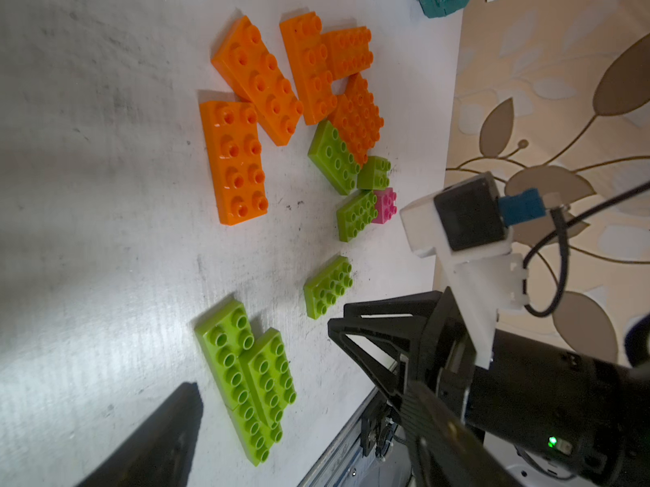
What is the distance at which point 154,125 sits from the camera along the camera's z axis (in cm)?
12.3

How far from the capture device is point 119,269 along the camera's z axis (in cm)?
11.9

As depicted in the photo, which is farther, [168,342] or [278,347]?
[278,347]

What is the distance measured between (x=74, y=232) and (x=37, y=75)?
0.055 meters

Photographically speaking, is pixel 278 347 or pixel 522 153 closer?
pixel 278 347

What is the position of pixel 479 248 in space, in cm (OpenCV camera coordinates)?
(7.8, 0.3, 14.7)

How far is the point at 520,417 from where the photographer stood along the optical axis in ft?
0.528

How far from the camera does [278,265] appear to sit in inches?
8.20

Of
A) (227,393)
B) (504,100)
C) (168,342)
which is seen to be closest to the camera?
(168,342)

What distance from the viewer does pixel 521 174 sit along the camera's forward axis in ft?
1.952

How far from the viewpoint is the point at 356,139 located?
0.845 feet

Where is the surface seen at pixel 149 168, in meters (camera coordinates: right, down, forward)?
(-0.085, -0.034, 0.124)

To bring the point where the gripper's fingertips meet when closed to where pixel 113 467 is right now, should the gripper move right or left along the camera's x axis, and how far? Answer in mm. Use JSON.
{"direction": "left", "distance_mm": 39}

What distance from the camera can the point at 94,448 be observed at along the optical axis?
120 millimetres

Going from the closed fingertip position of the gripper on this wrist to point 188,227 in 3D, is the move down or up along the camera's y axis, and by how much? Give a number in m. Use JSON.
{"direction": "up", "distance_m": 0.058}

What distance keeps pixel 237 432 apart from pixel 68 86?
0.705 feet

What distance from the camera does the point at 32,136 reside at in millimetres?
90

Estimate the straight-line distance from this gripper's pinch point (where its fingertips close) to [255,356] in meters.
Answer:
0.091

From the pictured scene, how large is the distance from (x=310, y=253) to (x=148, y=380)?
0.144m

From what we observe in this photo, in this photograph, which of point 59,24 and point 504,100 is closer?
point 59,24

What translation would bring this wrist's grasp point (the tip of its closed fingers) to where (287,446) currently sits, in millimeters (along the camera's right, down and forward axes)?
(-28, 128, 158)

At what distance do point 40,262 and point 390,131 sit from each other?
1.111ft

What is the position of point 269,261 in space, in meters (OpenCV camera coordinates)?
(-0.042, 0.013, 0.200)

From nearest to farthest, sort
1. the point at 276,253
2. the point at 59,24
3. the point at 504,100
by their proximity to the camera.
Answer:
the point at 59,24 → the point at 276,253 → the point at 504,100

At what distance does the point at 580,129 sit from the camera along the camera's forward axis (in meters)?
0.540

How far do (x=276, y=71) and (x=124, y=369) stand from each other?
17.9 centimetres

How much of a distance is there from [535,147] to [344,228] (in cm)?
52.7
